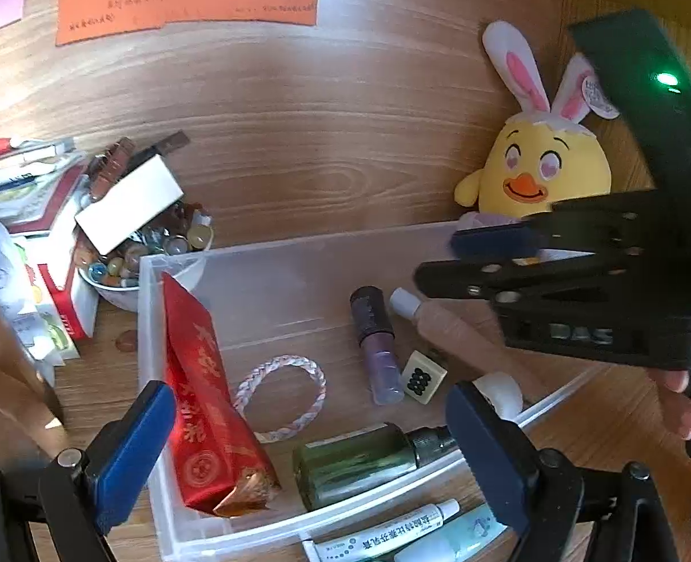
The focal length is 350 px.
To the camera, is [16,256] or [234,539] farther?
[16,256]

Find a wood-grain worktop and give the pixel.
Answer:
[311,147]

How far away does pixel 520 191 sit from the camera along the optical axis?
30.6 cm

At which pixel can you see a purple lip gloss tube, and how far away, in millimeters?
[373,342], 229 millimeters

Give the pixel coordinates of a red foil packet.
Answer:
(207, 403)

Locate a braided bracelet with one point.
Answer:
(282, 392)

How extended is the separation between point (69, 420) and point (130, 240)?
13.4cm

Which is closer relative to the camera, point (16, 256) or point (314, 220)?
point (16, 256)

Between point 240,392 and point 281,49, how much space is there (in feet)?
0.850

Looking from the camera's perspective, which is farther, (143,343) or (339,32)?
(339,32)

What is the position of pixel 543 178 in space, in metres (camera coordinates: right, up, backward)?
(0.191, 0.097, -0.287)

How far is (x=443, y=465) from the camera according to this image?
117 mm

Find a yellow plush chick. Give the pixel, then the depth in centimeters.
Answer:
(534, 169), 29.3 centimeters

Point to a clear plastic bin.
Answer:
(289, 260)

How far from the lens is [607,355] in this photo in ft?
0.272

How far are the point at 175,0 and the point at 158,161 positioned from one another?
0.134 metres

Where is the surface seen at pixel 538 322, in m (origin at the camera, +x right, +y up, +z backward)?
(0.061, -0.013, -0.098)

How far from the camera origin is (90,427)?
6.49 inches

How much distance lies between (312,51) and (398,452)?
11.66 inches

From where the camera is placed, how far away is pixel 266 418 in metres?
0.200

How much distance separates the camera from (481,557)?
0.466 feet

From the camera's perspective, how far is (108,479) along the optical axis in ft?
0.187

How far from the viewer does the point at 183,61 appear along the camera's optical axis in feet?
0.695
